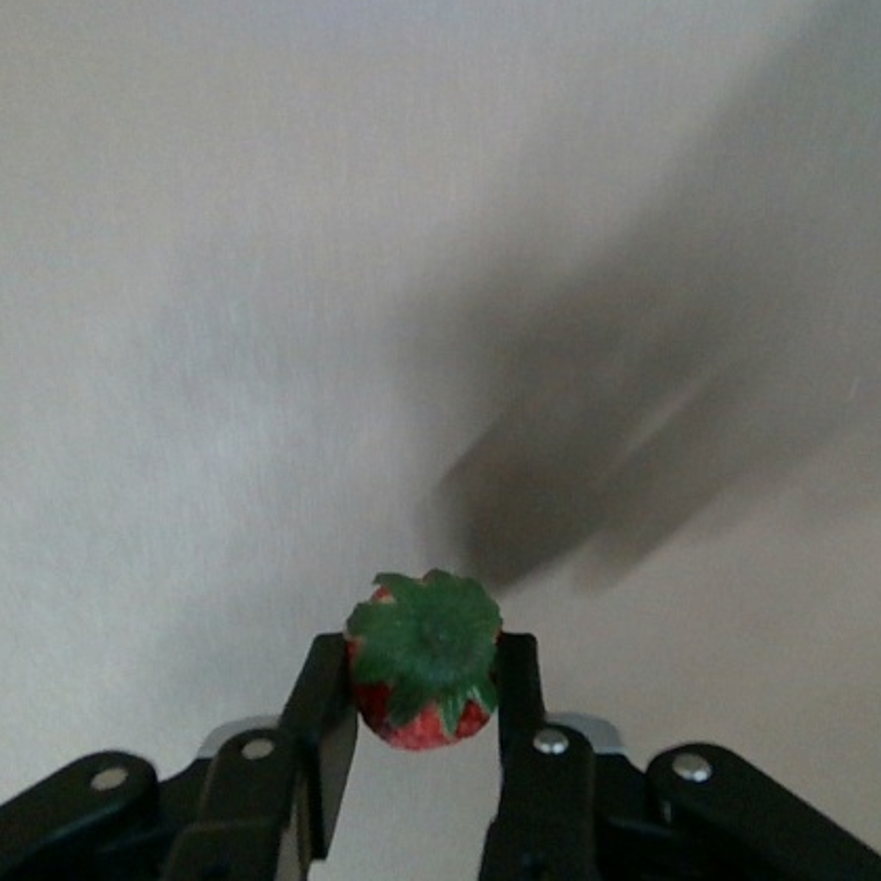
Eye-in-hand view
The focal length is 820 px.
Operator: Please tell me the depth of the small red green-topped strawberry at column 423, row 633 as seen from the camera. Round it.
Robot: 0.14 m
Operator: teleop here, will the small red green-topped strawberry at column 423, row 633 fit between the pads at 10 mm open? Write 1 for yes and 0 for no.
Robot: 0
